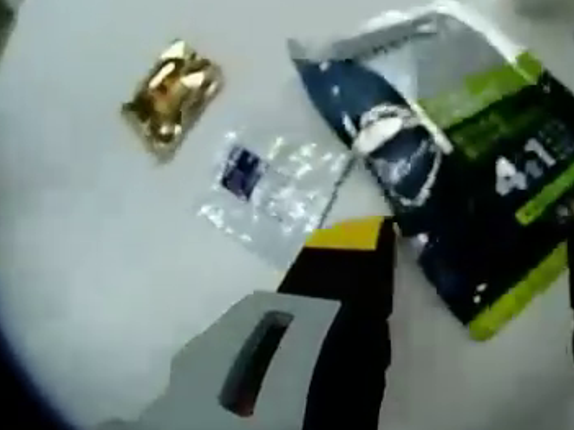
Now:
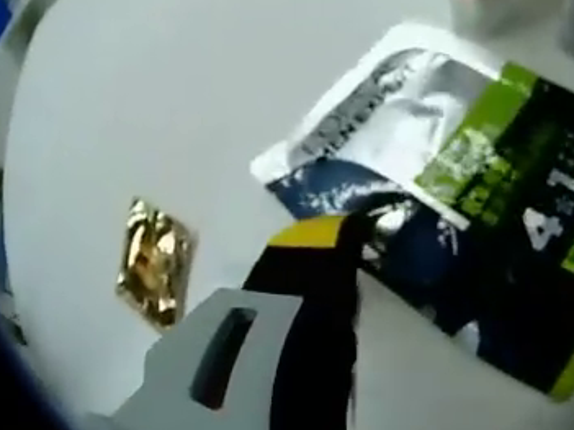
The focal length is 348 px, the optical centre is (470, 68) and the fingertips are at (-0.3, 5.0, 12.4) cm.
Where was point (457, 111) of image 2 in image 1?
[470, 70]
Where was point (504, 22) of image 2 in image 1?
[538, 6]
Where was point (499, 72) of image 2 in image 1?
[513, 58]
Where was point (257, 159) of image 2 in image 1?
[293, 44]
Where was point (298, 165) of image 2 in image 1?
[327, 58]
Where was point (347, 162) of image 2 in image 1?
[370, 71]
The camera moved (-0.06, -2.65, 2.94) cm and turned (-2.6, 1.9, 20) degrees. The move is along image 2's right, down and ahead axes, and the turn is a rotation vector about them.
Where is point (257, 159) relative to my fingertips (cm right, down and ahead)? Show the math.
Same point in image 1: (293, 44)
Lens distortion: too large to triangulate
Estimated depth: about 13.8 cm
Right of the camera: about -10.1 cm
Down from the camera: about 4.3 cm
From the fingertips = (right, down, depth) - fingertips = (-10.1, 4.3, 13.8) - (-0.3, 5.0, 12.4) = (-9.8, -0.7, 1.4) cm
Is that point where the fingertips would close? no
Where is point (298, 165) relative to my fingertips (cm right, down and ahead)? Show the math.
Same point in image 1: (327, 58)
Lens distortion: too large to triangulate
Estimated depth: about 13.5 cm
Right of the camera: about -7.5 cm
Down from the camera: about 4.3 cm
From the fingertips = (right, down, depth) - fingertips = (-7.5, 4.3, 13.5) - (-0.3, 5.0, 12.4) = (-7.2, -0.7, 1.1) cm
Is that point where the fingertips would close? no
